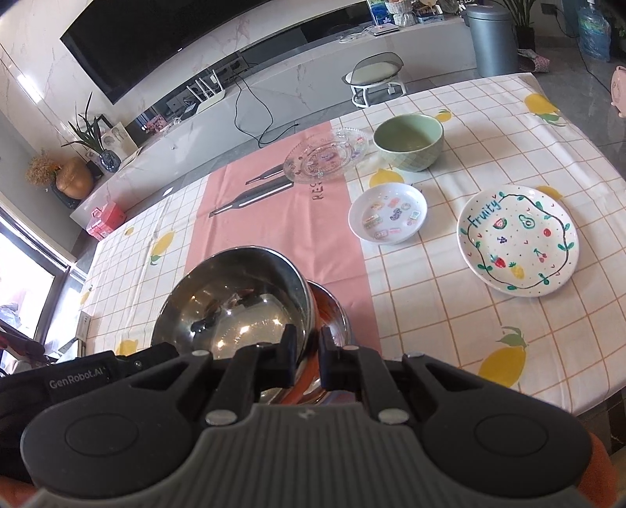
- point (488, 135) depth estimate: 343 millimetres
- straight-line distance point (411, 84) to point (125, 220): 2020 millimetres
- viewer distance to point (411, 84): 1232 millimetres
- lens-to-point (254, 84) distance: 1271 millimetres
